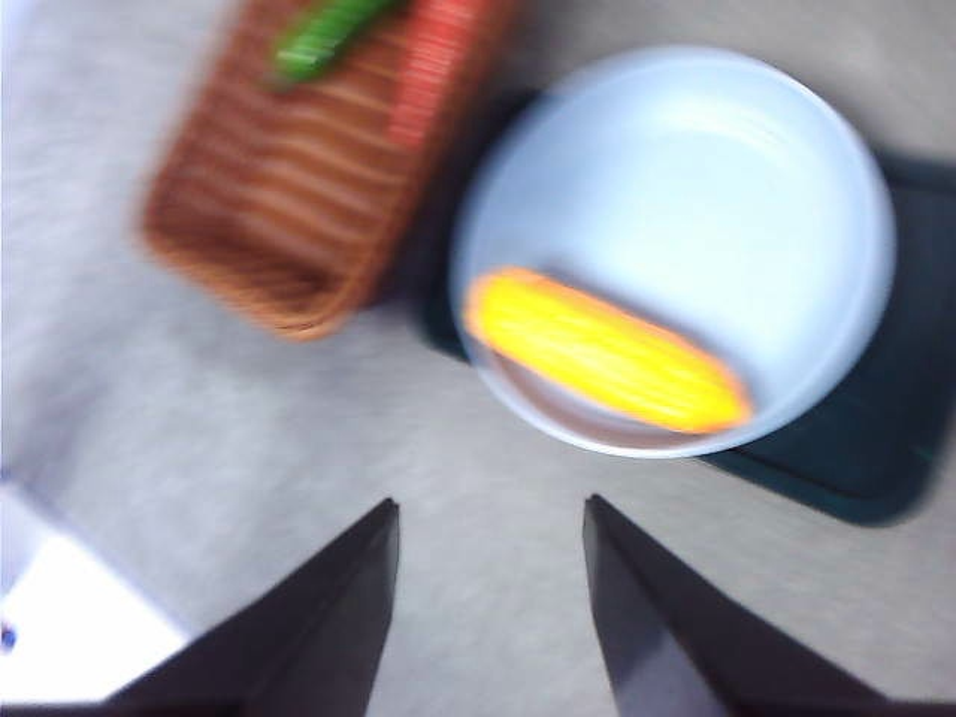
The left/right displacement of the wicker basket located at (284, 197) relative to the tool tip is 13.8 centimetres to the left.
Relative to the end effector, the red carrot located at (442, 23) falls on the left.
To line up with the corn located at (622, 362), the gripper must shift right.
From the hand's current position, the green pepper located at (330, 26) is to the left.
The camera depth at the wicker basket located at (284, 197) is 45.3 centimetres.
To point straight at the red carrot located at (442, 23), the robot's hand shifts in its camera picture up.
In the pointing direction, the distance still to close between the jaws and the red carrot located at (442, 23) is 30.1 centimetres.
Counting only the direction the gripper points, the corn located at (622, 362) is ahead of the jaw tips by 17.2 centimetres.
